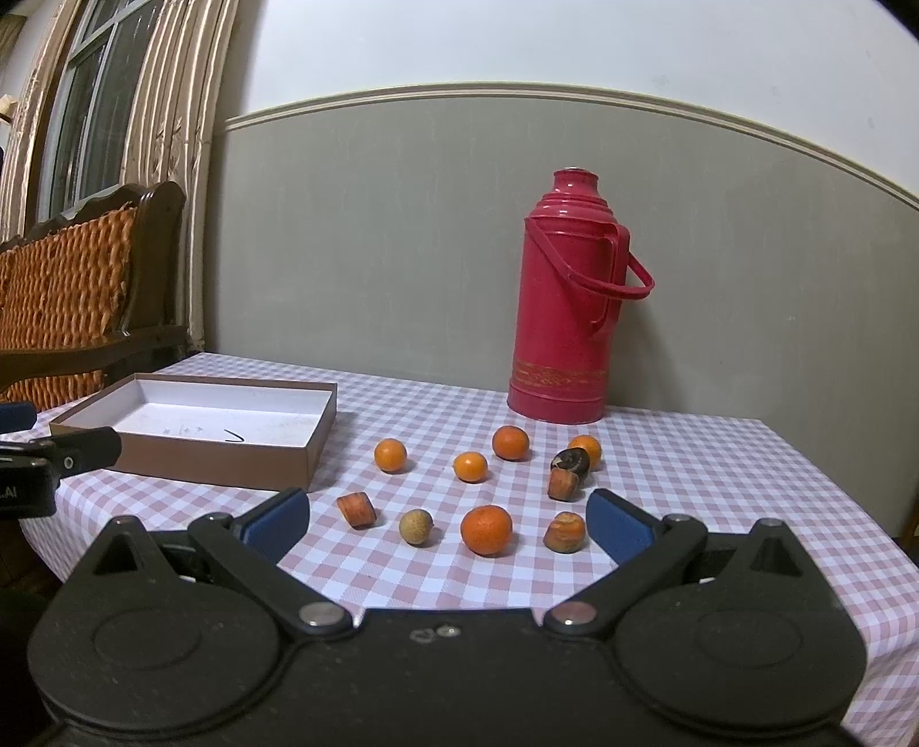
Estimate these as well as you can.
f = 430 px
1. Pick the farther one: the tall red thermos or the reddish stub. Return JSON.
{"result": "tall red thermos"}
2. So how far is the tall red thermos at (566, 299) from the large orange at (486, 530)? Answer in mm. Return JSON.
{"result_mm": 364}
3. To pick up the tan round fruit, how wide is it across? Answer in mm. Return JSON.
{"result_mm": 26}
4. Hey, how wide's the large orange? Answer in mm. Return JSON.
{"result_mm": 39}
5. Report the depth value at the tan round fruit. Answer in mm. Return JSON.
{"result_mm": 306}
